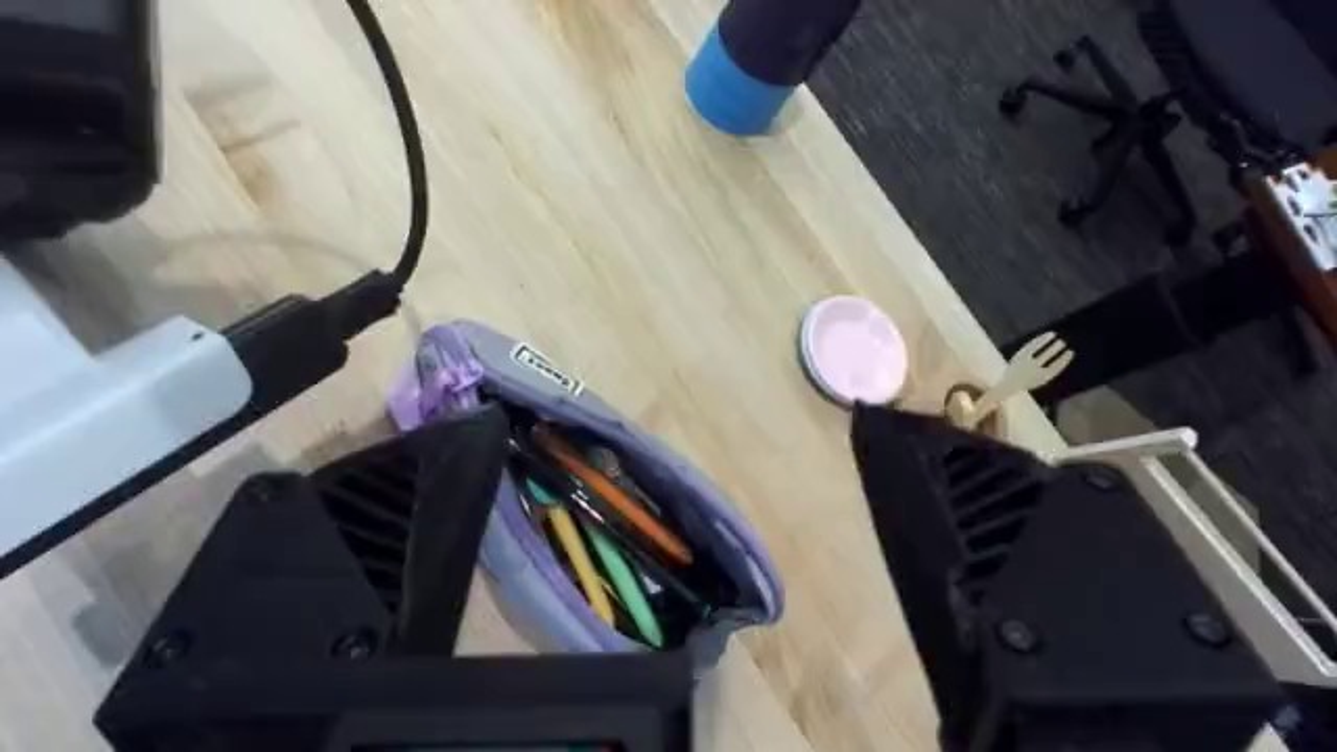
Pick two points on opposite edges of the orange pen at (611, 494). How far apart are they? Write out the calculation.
Physical size: about 11.0 cm
Endpoints: (533, 429), (692, 561)
Size in the image = sqrt((692 - 533)^2 + (561 - 429)^2) = 207 px
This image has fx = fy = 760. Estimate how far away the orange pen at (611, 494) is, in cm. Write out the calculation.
Depth = focal length * physical size / size in the image = 760 * 11.0 / 207 = 40.4 cm
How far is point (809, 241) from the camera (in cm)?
55.8
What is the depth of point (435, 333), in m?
0.363
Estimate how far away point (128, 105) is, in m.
0.250
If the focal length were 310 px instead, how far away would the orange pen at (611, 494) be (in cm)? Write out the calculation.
Depth = focal length * physical size / size in the image = 310 * 11.0 / 207 = 16.5 cm
